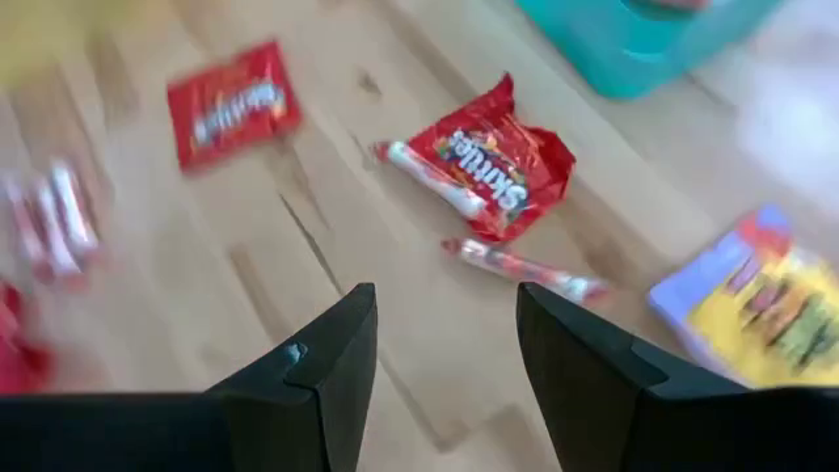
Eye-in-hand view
1. up/down in my cam frame to face the red packet
up
2. To get my fingers lined up with the red packet, which way and how far do I move sideways? I need it in cm.
right by 3.0 cm
3. How far must the end effector move forward until its tips are level with the red packet? I need it in cm.
13.0 cm
